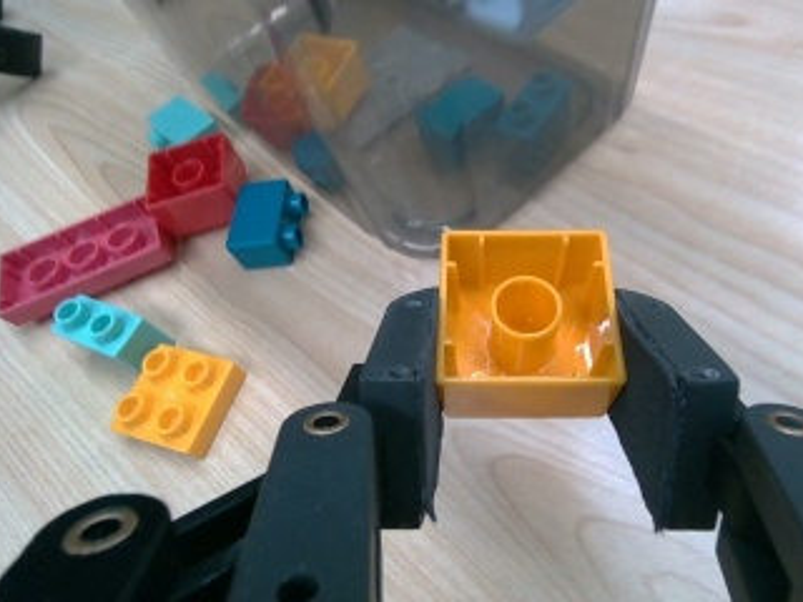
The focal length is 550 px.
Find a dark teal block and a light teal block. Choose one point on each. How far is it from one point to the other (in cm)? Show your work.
Dark teal block: pixel (264, 224), depth ≈ 20.1 cm
Light teal block: pixel (104, 327), depth ≈ 18.2 cm
Gap in the image plane ≈ 6.0 cm
Depth gap = 20.1 − 18.2 = 1.9 cm
Straight-line distance = √(gap in the image plane² + depth gap²) = √(6.0² + 1.9²) = 6.3 cm
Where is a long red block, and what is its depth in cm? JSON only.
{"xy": [86, 259], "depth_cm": 21.7}
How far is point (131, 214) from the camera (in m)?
0.222
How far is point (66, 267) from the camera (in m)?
0.213
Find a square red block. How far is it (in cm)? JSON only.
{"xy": [194, 184], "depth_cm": 21.0}
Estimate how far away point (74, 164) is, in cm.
25.8
